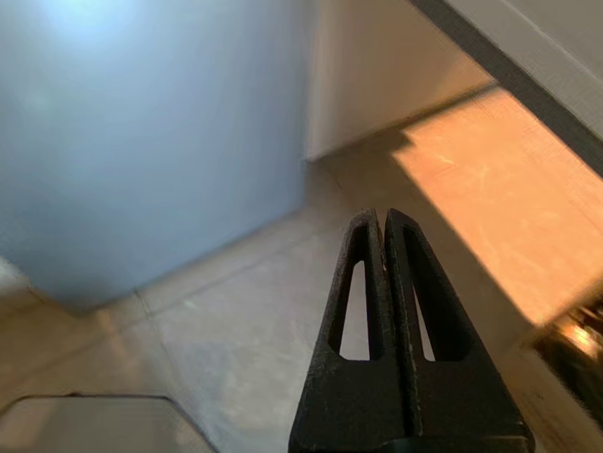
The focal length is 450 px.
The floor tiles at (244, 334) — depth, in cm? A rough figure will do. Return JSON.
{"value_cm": 110}
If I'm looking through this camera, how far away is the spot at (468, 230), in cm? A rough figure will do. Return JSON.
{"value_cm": 126}
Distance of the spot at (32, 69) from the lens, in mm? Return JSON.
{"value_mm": 586}
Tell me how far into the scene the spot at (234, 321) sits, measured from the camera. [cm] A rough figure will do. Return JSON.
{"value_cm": 112}
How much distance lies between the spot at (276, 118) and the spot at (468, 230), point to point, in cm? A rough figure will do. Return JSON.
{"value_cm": 67}
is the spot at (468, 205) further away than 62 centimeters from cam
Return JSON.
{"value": true}
